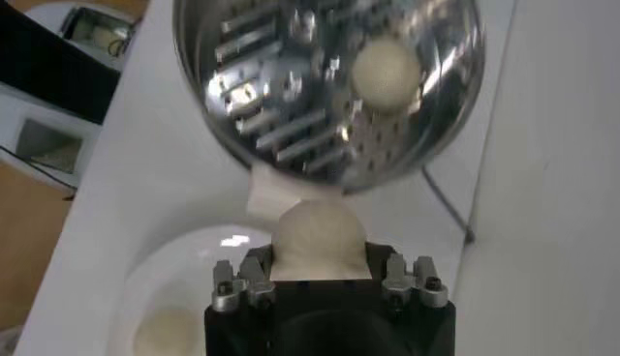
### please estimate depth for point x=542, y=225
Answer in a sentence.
I'd say 19.2in.

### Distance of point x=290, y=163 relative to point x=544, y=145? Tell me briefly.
approx 18.0in

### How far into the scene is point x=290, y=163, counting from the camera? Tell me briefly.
13.7in from the camera.

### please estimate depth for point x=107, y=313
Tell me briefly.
Roughly 17.4in from the viewpoint.

